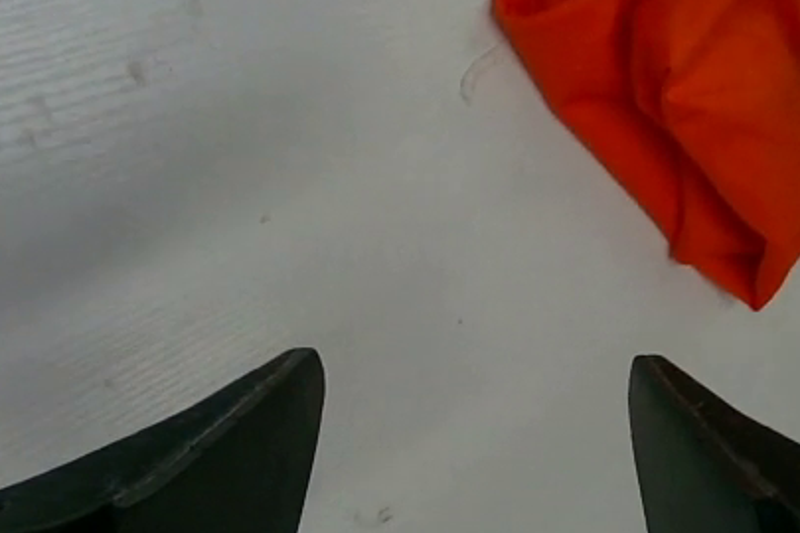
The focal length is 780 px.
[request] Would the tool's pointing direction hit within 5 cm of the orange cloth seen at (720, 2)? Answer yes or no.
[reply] no
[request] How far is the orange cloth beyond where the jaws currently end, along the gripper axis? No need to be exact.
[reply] approx. 23 cm
